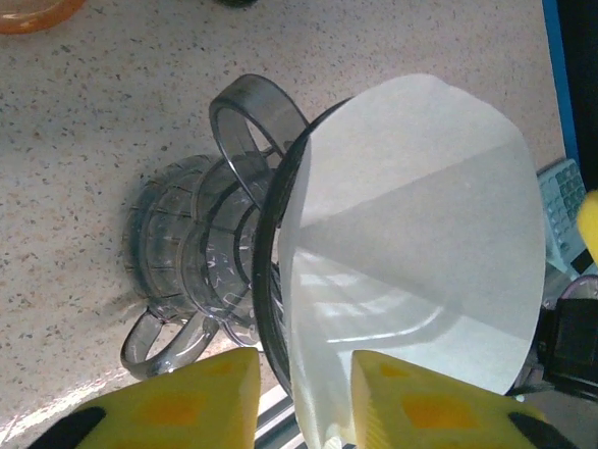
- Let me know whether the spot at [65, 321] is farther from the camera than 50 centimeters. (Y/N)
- N
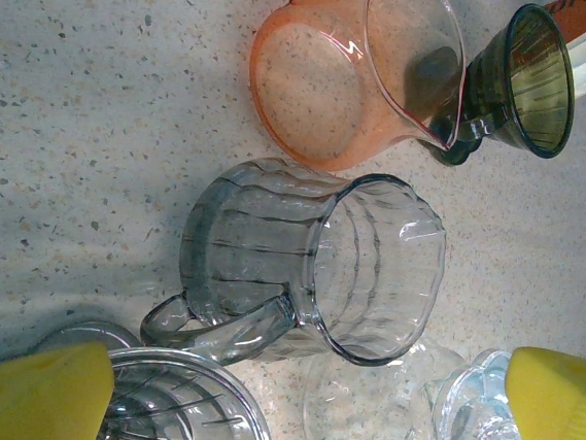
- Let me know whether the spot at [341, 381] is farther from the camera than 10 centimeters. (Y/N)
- Y
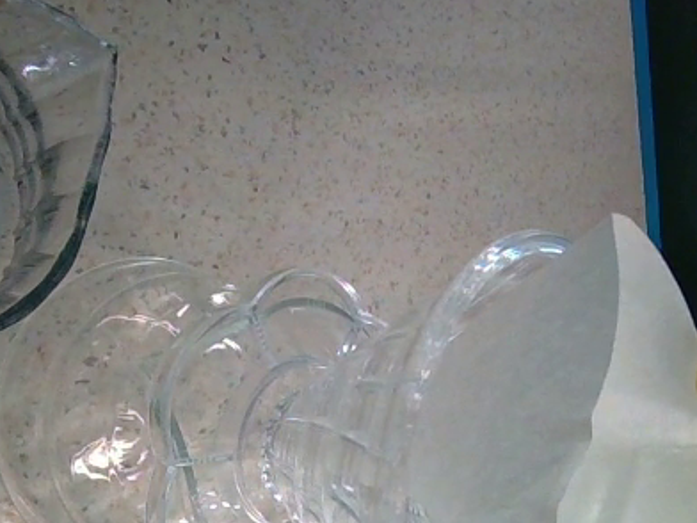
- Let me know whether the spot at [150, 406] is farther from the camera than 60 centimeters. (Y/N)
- N
